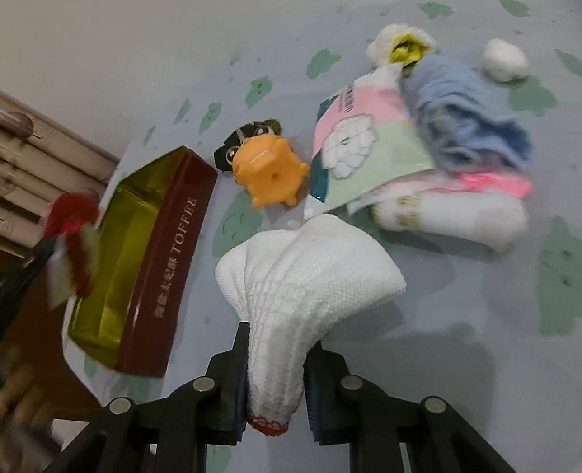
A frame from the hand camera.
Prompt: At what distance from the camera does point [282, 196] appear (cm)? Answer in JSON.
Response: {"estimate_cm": 19.9}

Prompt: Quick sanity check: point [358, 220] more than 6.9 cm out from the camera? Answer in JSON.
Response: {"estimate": true}

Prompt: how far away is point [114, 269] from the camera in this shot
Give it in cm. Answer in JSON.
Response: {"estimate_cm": 34.4}

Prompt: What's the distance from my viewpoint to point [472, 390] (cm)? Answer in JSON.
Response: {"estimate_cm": 9.7}

